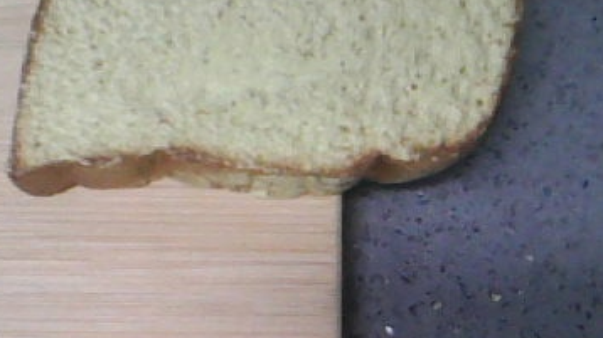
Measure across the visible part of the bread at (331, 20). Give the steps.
True span ≈ 13.9 cm
Opposite edges: (33, 19), (515, 22)
Span in the image = √((515 - 33)² + (22 - 19)²) = 482 px
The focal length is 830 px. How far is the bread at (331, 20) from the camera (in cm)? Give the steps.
Depth = focal length · true span / span in the image = 830 · 13.9 / 482 = 23.9 cm
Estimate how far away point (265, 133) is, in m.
0.232
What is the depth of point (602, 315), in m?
0.240
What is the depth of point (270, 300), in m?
0.236
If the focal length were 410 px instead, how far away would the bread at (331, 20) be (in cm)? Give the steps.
Depth = focal length · true span / span in the image = 410 · 13.9 / 482 = 11.8 cm
